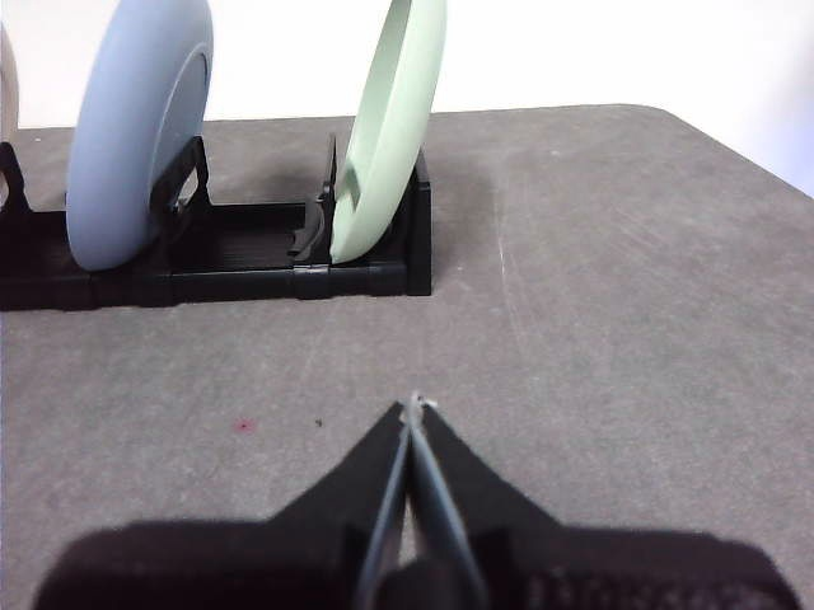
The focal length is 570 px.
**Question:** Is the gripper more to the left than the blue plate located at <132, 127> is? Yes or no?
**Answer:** No

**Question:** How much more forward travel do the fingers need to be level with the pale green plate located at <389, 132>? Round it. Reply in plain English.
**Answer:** Estimated 0.19 m.

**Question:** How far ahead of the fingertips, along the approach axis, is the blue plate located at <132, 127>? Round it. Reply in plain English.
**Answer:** Approx. 0.19 m.

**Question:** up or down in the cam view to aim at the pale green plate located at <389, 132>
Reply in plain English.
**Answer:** The answer is up.

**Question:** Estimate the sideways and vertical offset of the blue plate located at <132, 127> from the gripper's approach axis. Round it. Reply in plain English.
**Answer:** Go 0.15 m left and 0.05 m up.

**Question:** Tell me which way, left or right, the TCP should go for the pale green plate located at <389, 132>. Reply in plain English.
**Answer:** That's left.

